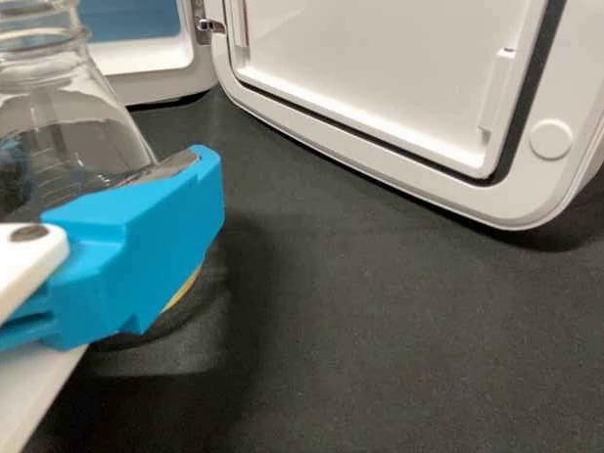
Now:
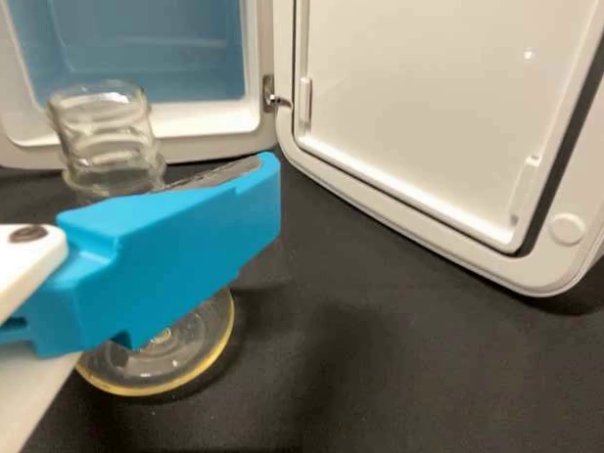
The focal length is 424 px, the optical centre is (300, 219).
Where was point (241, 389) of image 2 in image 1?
[148, 368]
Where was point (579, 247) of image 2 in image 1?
[566, 160]
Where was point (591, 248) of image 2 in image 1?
[581, 161]
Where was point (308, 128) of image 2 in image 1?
[248, 57]
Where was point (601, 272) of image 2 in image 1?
[591, 200]
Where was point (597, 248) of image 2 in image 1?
[589, 160]
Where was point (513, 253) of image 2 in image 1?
[486, 179]
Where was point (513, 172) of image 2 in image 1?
[483, 74]
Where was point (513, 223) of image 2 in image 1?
[484, 141]
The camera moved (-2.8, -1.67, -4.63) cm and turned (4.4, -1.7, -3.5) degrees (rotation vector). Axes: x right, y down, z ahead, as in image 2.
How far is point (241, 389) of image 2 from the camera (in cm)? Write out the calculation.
Match in image 1: (148, 368)
Lens distortion: small
With the camera's turn undone = (148, 368) rotated by (-4.4, 1.7, 3.5) degrees = (148, 394)
Parallax in x = 148 - 241 = -93 px
Pixels from centre = 148 - 300 = -152 px
Depth = (focal length * move right - pixels from centre * move ahead) / parallax = (424 * (-2.8) - (-152) * (-4.63)) / (-93) = (-1187.2 - 703.76) / (-93) = -1890.96 / (-93) = 20.3 cm
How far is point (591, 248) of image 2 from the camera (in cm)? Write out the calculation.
Match in image 1: (581, 161)
Lens distortion: small
With the camera's turn undone = (581, 161) rotated by (-4.4, 1.7, 3.5) degrees = (600, 211)
Parallax in y = 211 - 248 = -37 px
Pixels from centre = 211 - 219 = -8 px
Depth = (focal length * move down - pixels from centre * move ahead) / parallax = (424 * (-1.67) - (-8) * (-4.63)) / (-37) = (-708.08 - 37.04) / (-37) = -745.12 / (-37) = 20.1 cm
